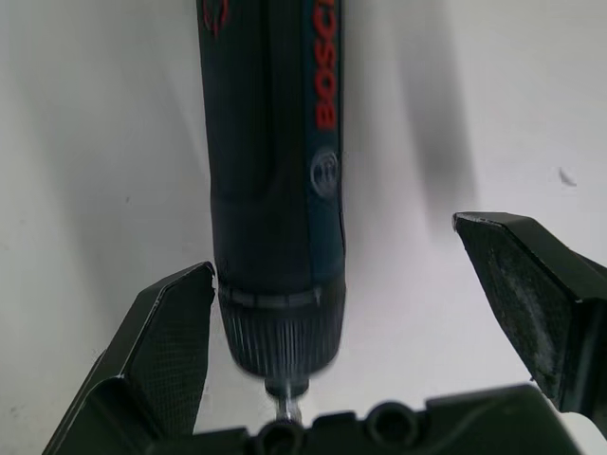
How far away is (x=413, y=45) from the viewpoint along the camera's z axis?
0.348 feet

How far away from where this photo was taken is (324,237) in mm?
93

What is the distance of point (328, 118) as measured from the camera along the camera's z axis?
0.09 metres

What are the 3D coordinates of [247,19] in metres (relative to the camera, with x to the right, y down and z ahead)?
(-0.012, -0.044, 0.080)

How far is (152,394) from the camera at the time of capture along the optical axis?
0.220ft

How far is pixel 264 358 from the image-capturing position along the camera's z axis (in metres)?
0.10

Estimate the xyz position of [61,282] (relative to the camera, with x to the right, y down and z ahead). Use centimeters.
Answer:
(-9.5, 2.3, 14.3)

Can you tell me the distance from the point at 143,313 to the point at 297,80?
59mm

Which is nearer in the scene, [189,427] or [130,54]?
[189,427]

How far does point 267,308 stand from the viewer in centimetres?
9.3

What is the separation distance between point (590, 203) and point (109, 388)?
13.3 centimetres

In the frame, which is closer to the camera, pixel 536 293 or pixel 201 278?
pixel 536 293

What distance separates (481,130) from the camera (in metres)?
0.11

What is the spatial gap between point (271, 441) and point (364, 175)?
8.0 cm

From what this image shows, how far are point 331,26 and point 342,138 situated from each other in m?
0.04

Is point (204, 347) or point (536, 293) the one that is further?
point (204, 347)

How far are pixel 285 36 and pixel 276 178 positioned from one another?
0.03 m

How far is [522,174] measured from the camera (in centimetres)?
11.1

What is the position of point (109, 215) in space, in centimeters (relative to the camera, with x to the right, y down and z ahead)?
(-6.9, -0.3, 13.2)

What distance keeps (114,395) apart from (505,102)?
4.71 inches

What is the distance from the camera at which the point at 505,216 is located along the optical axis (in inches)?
3.40
